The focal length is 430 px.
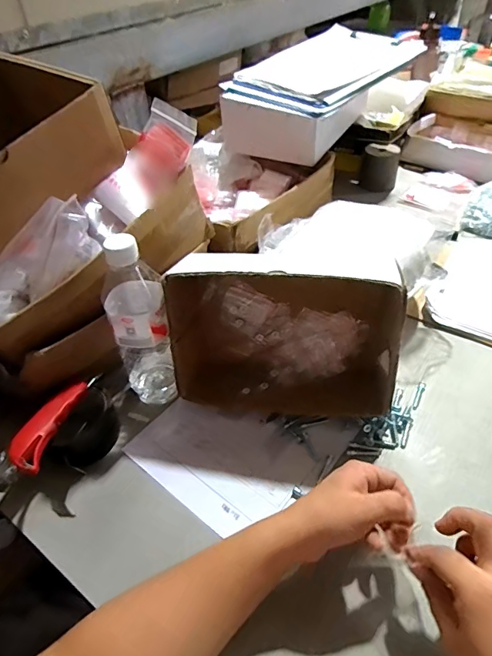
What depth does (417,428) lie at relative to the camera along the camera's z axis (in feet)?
1.714

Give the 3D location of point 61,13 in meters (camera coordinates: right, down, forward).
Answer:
(-0.283, -0.481, 0.668)

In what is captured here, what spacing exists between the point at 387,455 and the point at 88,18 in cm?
76.9

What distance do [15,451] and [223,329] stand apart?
277 millimetres

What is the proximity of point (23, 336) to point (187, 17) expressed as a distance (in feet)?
2.370

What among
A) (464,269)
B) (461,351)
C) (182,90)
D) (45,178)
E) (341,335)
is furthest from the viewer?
(182,90)

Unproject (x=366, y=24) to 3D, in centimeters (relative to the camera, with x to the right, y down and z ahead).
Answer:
(60.9, -154.0, 220.6)

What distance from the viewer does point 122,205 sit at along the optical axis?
54.2 centimetres

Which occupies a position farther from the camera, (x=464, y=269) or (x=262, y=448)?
(x=464, y=269)

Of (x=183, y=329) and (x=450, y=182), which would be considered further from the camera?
(x=450, y=182)

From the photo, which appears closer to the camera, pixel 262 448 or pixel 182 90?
pixel 262 448

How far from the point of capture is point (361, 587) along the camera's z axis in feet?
1.303

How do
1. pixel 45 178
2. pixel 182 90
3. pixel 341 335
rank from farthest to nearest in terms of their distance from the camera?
pixel 182 90
pixel 341 335
pixel 45 178

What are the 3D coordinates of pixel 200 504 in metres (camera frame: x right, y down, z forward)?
(-0.047, 0.184, 0.452)

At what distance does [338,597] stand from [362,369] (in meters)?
0.262

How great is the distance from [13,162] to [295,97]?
0.516m

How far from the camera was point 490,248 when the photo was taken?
2.636ft

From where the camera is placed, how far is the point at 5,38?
60.5 cm

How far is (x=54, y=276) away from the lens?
0.471 metres

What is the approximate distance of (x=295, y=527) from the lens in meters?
0.357

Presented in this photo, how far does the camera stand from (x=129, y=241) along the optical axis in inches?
17.23

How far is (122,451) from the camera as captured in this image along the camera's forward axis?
517 mm

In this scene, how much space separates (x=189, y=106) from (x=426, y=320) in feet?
2.749
